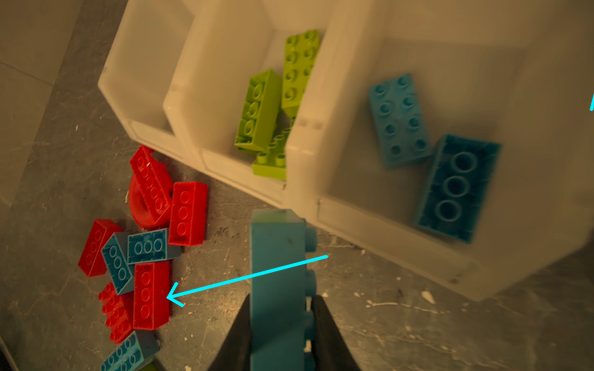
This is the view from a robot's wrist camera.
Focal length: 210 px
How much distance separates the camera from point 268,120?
18.3 cm
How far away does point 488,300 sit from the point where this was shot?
14.3 cm
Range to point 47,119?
42.7 cm
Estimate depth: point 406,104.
15.5 cm
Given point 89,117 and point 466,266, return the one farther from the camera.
point 89,117
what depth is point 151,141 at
23.9 cm
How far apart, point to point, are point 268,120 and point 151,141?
15.0 cm
